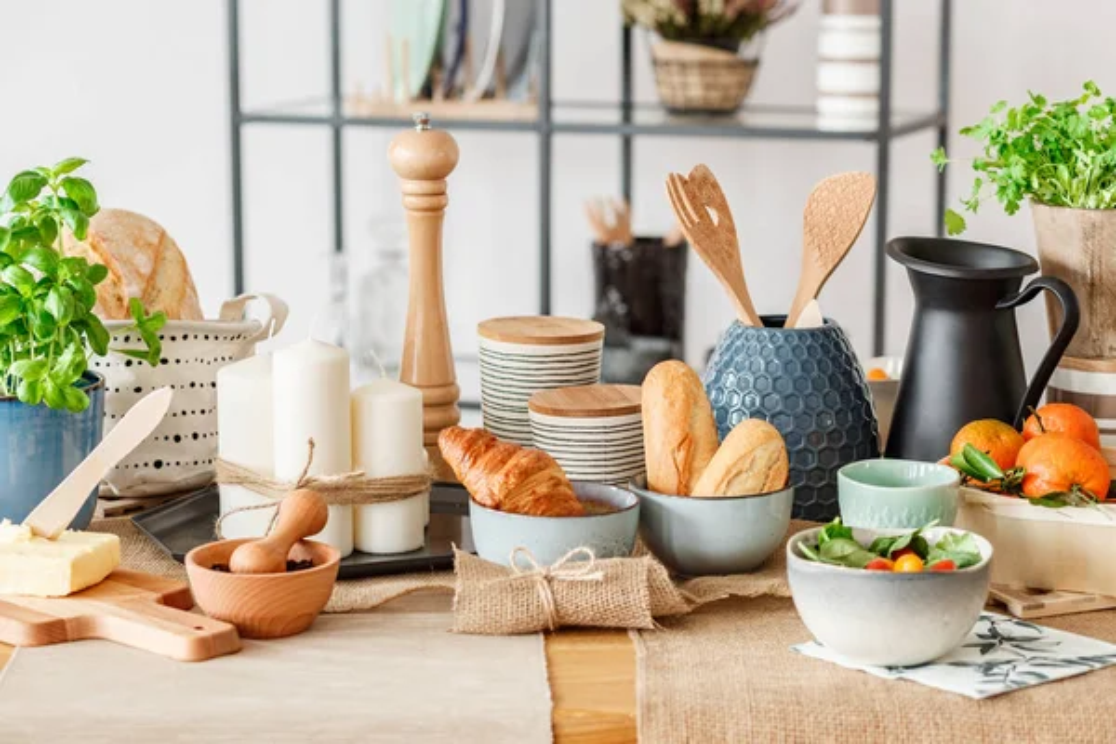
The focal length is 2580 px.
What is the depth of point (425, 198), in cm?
225.9
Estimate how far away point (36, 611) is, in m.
1.940
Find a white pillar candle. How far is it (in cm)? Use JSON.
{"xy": [317, 421], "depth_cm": 201.7}
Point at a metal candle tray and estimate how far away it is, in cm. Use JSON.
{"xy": [205, 510], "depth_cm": 220.7}
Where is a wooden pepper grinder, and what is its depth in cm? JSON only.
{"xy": [425, 285], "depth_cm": 227.8}
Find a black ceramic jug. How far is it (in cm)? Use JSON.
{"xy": [968, 341], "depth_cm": 212.3}
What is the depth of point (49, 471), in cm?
207.9
